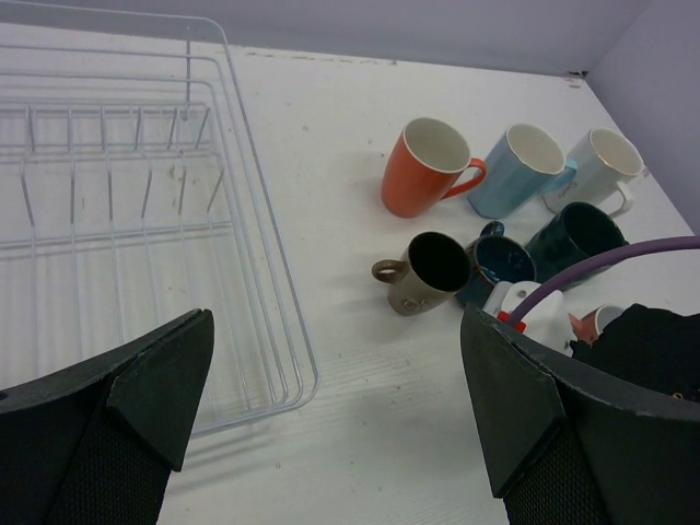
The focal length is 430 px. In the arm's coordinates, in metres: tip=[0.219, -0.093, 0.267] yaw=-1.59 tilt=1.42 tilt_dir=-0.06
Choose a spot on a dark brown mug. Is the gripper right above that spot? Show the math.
Dark brown mug: at (431, 270)
Where the gripper would land: (258, 455)
Offset right in the picture ~ 0.153 m
Offset up in the picture ~ 0.180 m
Picture right, in the arm's axes = (cos(yaw), sin(yaw)) = (cos(-1.59), sin(-1.59)) = (-0.019, -1.000)
Picture up, in the arm's axes = (-sin(yaw), cos(yaw)) = (1.000, -0.019)
Move = offset right * picture right + offset up * picture up = 0.153 * (-0.019, -1.000) + 0.180 * (1.000, -0.019) = (0.177, -0.156) m
Target = tip + move = (0.219, -0.093) + (0.177, -0.156) = (0.396, -0.249) m
Distance to move = sqrt(0.177**2 + (-0.156)**2) = 0.236 m
Lined up (within 0.02 m)? 0.236 >= 0.02, so no
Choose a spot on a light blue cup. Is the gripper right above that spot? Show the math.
Light blue cup: at (526, 163)
Where the gripper would land: (258, 455)
Offset right in the picture ~ 0.252 m
Offset up in the picture ~ 0.299 m
Picture right, in the arm's axes = (cos(yaw), sin(yaw)) = (cos(-1.59), sin(-1.59)) = (-0.019, -1.000)
Picture up, in the arm's axes = (-sin(yaw), cos(yaw)) = (1.000, -0.019)
Move = offset right * picture right + offset up * picture up = 0.252 * (-0.019, -1.000) + 0.299 * (1.000, -0.019) = (0.294, -0.258) m
Target = tip + move = (0.219, -0.093) + (0.294, -0.258) = (0.513, -0.351) m
Distance to move = sqrt(0.294**2 + (-0.258)**2) = 0.391 m
Lined up (within 0.02 m)? 0.391 >= 0.02, so no
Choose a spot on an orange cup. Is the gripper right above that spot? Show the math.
Orange cup: at (431, 153)
Where the gripper would land: (258, 455)
Offset right in the picture ~ 0.155 m
Offset up in the picture ~ 0.324 m
Picture right, in the arm's axes = (cos(yaw), sin(yaw)) = (cos(-1.59), sin(-1.59)) = (-0.019, -1.000)
Picture up, in the arm's axes = (-sin(yaw), cos(yaw)) = (1.000, -0.019)
Move = offset right * picture right + offset up * picture up = 0.155 * (-0.019, -1.000) + 0.324 * (1.000, -0.019) = (0.321, -0.161) m
Target = tip + move = (0.219, -0.093) + (0.321, -0.161) = (0.540, -0.254) m
Distance to move = sqrt(0.321**2 + (-0.161)**2) = 0.359 m
Lined up (within 0.02 m)? 0.359 >= 0.02, so no
